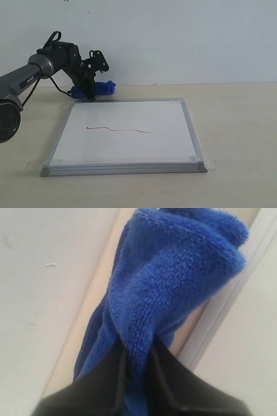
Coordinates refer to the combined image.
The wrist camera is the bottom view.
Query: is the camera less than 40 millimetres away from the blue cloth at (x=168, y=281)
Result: No.
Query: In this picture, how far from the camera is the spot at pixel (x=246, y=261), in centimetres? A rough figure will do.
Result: It's roughly 14 centimetres from the lens.
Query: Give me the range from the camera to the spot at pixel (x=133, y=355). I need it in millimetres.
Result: I'd estimate 101 millimetres.
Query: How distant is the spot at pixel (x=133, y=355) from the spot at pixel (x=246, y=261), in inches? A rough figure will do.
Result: About 4 inches, straight-line.
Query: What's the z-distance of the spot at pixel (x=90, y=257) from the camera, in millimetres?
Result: Estimated at 197 millimetres.
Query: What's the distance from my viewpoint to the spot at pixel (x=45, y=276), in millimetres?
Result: Around 169 millimetres.
